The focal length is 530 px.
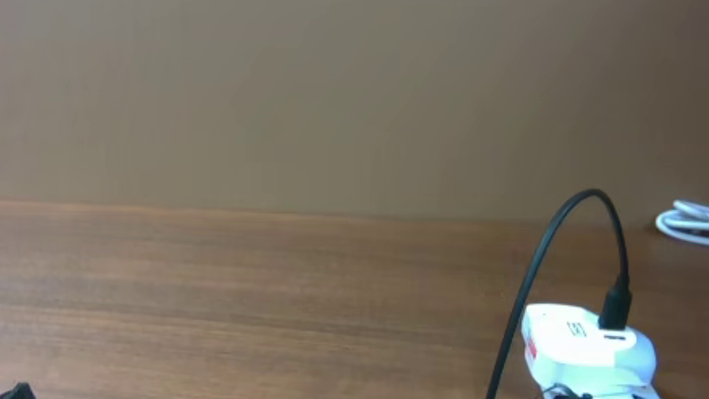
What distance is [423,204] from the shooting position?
642 millimetres

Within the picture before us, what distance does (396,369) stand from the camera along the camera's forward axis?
388 millimetres

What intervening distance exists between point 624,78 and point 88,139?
61.1 cm

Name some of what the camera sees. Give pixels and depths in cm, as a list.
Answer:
- socket [588,348]: 33.4 cm

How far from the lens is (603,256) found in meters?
0.575

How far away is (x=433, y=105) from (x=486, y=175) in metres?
0.104

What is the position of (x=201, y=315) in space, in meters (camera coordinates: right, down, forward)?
(-0.133, 0.101, 0.437)

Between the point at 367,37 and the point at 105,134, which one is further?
the point at 105,134

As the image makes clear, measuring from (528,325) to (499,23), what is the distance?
0.322 metres

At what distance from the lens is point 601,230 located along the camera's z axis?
0.634m

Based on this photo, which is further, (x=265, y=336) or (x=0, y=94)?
(x=0, y=94)

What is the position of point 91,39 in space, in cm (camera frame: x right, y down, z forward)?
(-30.1, -18.4, 57.6)

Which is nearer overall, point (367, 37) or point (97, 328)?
point (97, 328)

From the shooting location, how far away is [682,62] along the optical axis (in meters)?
0.575

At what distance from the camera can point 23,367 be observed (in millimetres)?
362

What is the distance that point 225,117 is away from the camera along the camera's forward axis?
0.607m

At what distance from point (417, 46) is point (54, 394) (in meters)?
0.469

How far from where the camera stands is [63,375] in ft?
1.174
